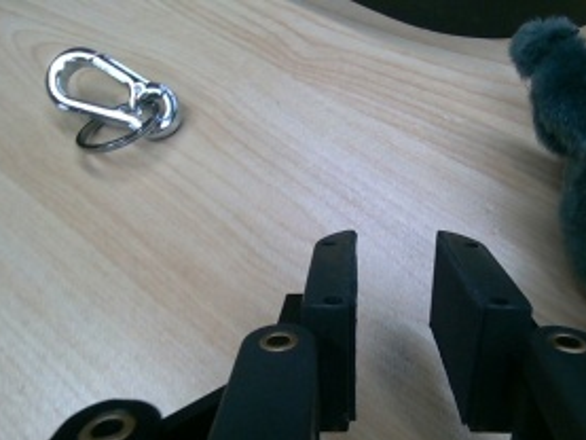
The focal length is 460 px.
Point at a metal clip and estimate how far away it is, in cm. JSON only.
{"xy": [147, 115], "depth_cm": 15.9}
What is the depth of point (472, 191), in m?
0.144
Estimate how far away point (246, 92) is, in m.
0.168
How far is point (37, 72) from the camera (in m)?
0.179
